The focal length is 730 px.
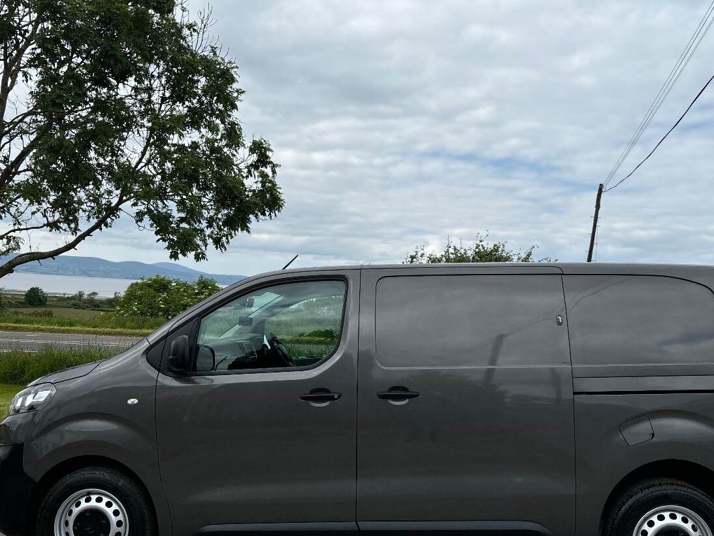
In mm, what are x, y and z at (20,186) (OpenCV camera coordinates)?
(-6404, -1544, 14195)

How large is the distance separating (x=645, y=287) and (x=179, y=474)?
3.07 m

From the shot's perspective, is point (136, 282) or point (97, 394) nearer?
point (97, 394)

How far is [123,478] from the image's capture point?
4483 millimetres

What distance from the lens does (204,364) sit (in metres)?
4.55

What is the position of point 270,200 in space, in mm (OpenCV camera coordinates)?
(-1874, -1471, 16021)

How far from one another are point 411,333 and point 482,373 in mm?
494

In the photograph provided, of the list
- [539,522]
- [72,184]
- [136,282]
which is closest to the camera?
[539,522]

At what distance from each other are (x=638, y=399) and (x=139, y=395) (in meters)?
3.00

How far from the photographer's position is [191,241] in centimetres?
1425

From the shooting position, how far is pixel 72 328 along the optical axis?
29.7 meters

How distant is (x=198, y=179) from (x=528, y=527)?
11.6 m

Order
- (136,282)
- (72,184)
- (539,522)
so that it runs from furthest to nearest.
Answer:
(136,282), (72,184), (539,522)

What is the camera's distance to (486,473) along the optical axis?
4240 mm

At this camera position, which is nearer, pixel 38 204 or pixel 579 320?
pixel 579 320

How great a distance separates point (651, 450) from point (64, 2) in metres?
13.0

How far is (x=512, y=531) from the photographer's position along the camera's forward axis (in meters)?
4.21

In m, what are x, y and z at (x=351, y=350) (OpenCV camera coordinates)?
(-0.03, 0.50, 4.43)

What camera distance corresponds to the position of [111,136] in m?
13.7

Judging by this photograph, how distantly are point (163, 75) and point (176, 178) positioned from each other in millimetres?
2364

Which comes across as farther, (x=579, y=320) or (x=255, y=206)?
(x=255, y=206)

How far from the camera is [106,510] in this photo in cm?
445

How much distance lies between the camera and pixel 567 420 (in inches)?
166
